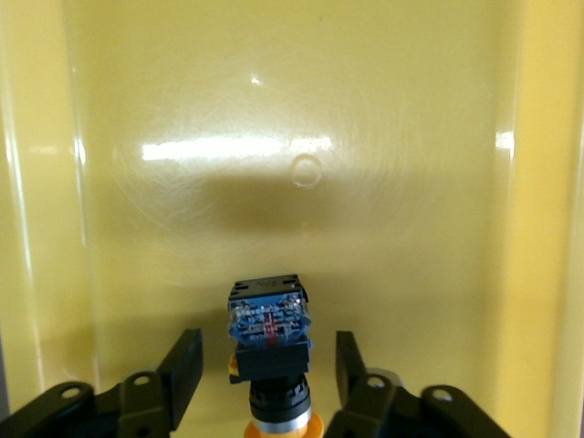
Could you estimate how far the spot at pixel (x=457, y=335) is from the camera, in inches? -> 7.5
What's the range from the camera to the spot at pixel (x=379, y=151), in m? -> 0.175
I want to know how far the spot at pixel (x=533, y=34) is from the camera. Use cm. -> 16.9
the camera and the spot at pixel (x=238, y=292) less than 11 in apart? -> Yes.
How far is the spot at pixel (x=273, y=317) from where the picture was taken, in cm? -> 15.4
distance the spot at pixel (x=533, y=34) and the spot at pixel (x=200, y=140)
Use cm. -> 16.8
